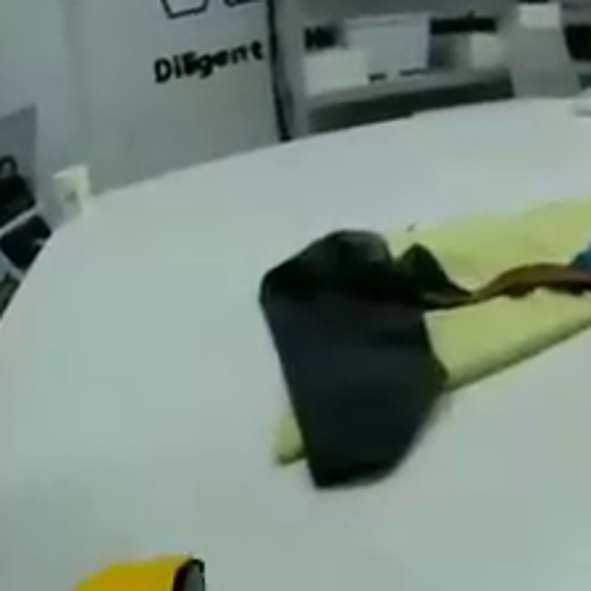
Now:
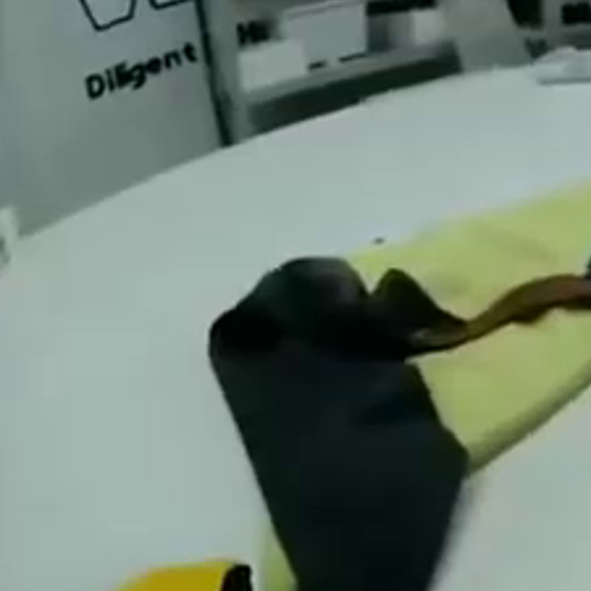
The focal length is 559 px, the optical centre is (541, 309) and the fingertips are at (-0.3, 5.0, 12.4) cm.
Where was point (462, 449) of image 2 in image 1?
[444, 372]
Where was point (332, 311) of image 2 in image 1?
[363, 266]
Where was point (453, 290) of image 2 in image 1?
[462, 266]
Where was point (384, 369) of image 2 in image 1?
[397, 311]
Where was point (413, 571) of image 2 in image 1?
[392, 444]
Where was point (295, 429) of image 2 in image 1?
[320, 346]
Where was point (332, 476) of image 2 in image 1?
[342, 378]
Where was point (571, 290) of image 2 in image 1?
[554, 275]
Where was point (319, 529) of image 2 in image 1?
[327, 410]
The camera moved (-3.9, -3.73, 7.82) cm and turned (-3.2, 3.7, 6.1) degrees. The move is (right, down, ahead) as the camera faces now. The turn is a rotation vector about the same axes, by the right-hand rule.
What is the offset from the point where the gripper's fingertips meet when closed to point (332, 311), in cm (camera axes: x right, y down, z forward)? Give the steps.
In image 1: (363, 266)
Lens distortion: small
Without the rotation = (363, 266) rotated by (3.2, -3.7, -6.1) degrees = (316, 255)
Disparity in y = 255 - 311 = -56 px
Pixels from centre = 255 - 309 = -54 px
Depth = (focal length * move down - pixels from centre * move ahead) / disparity = (559 * (-3.73) - (-54) * 7.82) / (-56) = (-2085.07 - (-422.28)) / (-56) = -1662.79 / (-56) = 29.7 cm
Right of the camera: about -11.7 cm
Down from the camera: about 0.1 cm
From the fingertips = (right, down, depth) - fingertips = (-11.7, 0.1, 29.7) - (-0.3, 5.0, 12.4) = (-11.4, -4.9, 17.3) cm
Is that point where the fingertips would close? no
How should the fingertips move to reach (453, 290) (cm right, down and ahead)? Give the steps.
In image 1: (462, 266)
Lens distortion: small
Without the rotation = (462, 266) rotated by (3.2, -3.7, -6.1) degrees = (418, 245)
Disparity in y = 245 - 290 = -45 px
Pixels from centre = 245 - 309 = -64 px
Depth = (focal length * move down - pixels from centre * move ahead) / disparity = (559 * (-3.73) - (-64) * 7.82) / (-45) = (-2085.07 - (-500.48)) / (-45) = -1584.59 / (-45) = 35.2 cm
Right of the camera = (x - centre x) * depth / focal length = (453 - 541) * 35.2 / 559 = -5.5 cm
Down from the camera = (y - centre y) * depth / focal length = (290 - 309) * 35.2 / 559 = -1.2 cm
From the fingertips = (right, down, depth) - fingertips = (-5.5, -1.2, 35.2) - (-0.3, 5.0, 12.4) = (-5.2, -6.2, 22.8) cm
Is that point where the fingertips would close? no
